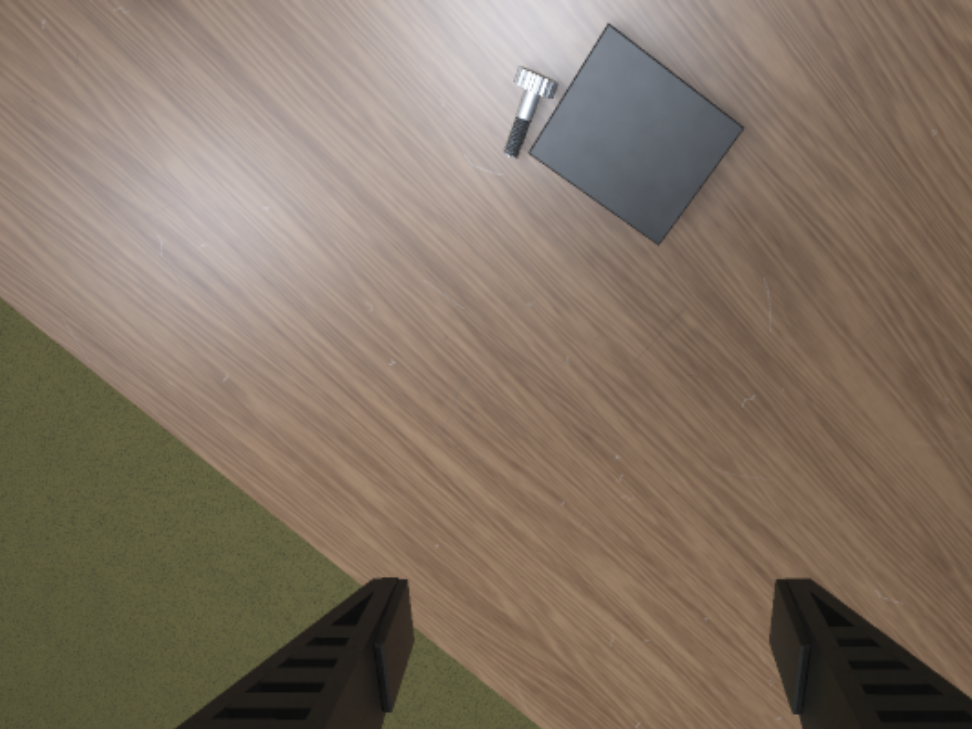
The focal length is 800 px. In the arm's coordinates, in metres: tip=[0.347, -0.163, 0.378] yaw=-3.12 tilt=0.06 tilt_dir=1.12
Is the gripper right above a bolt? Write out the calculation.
Bolt: pixel (527, 106)
Going straight down, the gripper lands at: (603, 253)
Error right in the picture ≈ -0.035 m
Error up in the picture ≈ 0.070 m
Picture right, in the arm's axes = (cos(yaw), sin(yaw)) = (cos(-3.12), sin(-3.12)) = (-1.000, -0.022)
Picture up, in the arm's axes = (-sin(yaw), cos(yaw)) = (0.022, -1.000)
Move = error right × picture right + error up × picture up = -0.035 × (-1.000, -0.022) + 0.070 × (0.022, -1.000) = (0.037, -0.069) m
Target = tip + move = (0.347, -0.163) + (0.037, -0.069) = (0.384, -0.232) m
Length of the move = √(0.037² + (-0.069)²) = 0.078 m
Lined up (within 0.02 m)? 0.078 ≥ 0.02, so no
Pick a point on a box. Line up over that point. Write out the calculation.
Box: pixel (634, 136)
Going straight down, the gripper lands at: (603, 253)
Error right in the picture ≈ 0.014 m
Error up in the picture ≈ 0.058 m
Picture right, in the arm's axes = (cos(yaw), sin(yaw)) = (cos(-3.12), sin(-3.12)) = (-1.000, -0.022)
Picture up, in the arm's axes = (-sin(yaw), cos(yaw)) = (0.022, -1.000)
Move = error right × picture right + error up × picture up = 0.014 × (-1.000, -0.022) + 0.058 × (0.022, -1.000) = (-0.013, -0.058) m
Target = tip + move = (0.347, -0.163) + (-0.013, -0.058) = (0.334, -0.221) m
Length of the move = √((-0.013)² + (-0.058)²) = 0.059 m
Lined up to begin with (within 0.02 m)? 0.059 ≥ 0.02, so no
